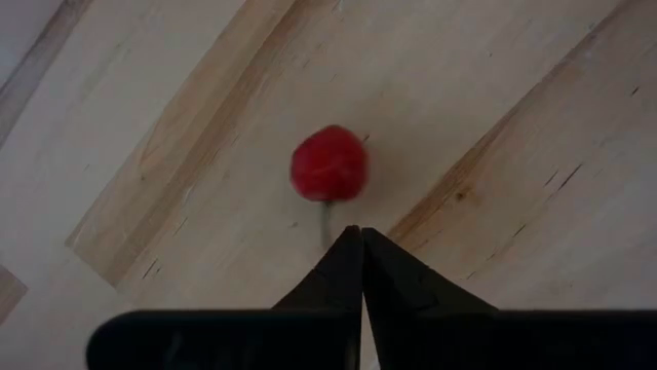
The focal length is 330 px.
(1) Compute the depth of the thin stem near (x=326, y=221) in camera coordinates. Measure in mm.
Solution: The distance from the camera to the thin stem near (x=326, y=221) is 125 millimetres.
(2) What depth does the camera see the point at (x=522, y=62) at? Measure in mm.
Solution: The z-distance from the camera to the point at (x=522, y=62) is 109 millimetres.
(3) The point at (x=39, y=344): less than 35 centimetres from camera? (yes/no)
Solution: yes
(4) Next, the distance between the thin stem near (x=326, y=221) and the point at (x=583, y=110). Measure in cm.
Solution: The distance separating the thin stem near (x=326, y=221) and the point at (x=583, y=110) is roughly 9.6 centimetres.
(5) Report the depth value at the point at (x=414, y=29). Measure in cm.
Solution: From where the picture was taken, the point at (x=414, y=29) is about 11.1 centimetres away.
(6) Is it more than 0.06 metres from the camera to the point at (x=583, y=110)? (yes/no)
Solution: yes
